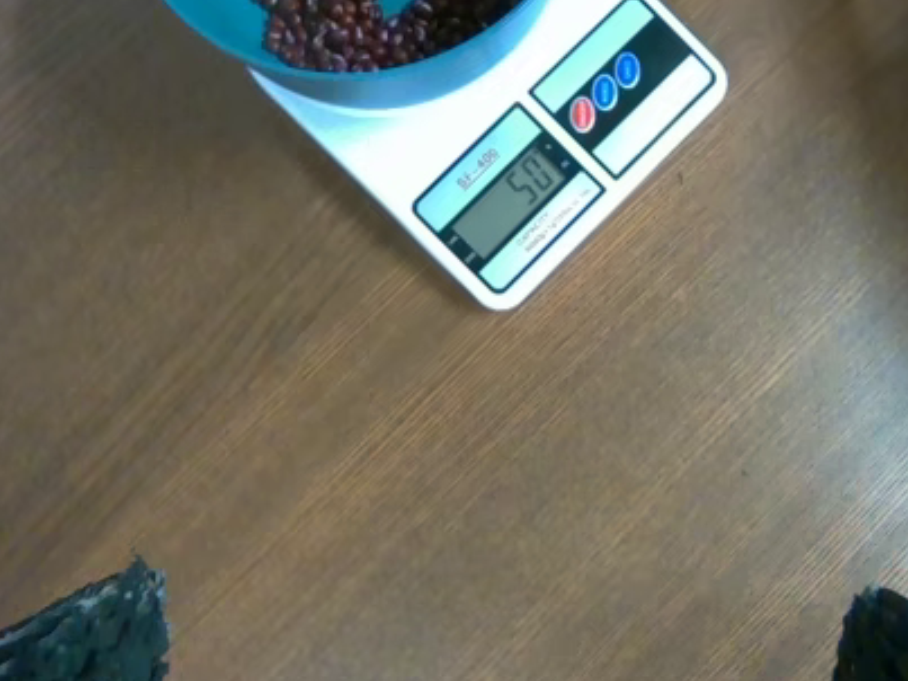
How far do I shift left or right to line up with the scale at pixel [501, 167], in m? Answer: left 0.006 metres
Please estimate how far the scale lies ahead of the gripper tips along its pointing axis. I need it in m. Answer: 0.256 metres
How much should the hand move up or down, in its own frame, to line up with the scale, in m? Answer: up 0.007 metres
